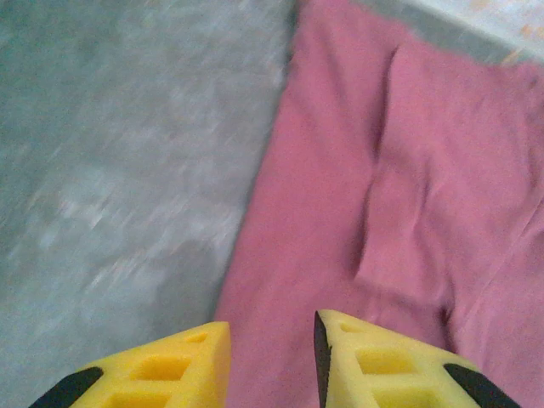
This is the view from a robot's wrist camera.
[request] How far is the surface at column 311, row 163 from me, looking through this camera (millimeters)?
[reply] 211 millimeters
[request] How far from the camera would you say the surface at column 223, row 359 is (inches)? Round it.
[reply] 3 inches
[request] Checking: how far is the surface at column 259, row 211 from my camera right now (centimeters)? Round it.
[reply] 20 centimeters
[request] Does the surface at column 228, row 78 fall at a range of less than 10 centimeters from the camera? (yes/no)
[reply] no
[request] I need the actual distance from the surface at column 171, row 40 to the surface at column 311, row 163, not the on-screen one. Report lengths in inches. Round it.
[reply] 5 inches
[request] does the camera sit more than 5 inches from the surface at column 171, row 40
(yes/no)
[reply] yes
